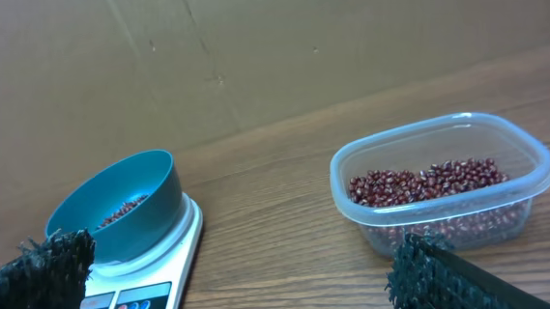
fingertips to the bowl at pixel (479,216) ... 0.229 m
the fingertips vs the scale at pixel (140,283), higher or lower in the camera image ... Higher
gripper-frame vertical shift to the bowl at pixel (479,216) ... Down: 0.084 m
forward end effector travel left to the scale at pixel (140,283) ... 0.172 m
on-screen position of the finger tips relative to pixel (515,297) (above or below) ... Above
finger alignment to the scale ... Left: 0.118 m; down: 0.222 m
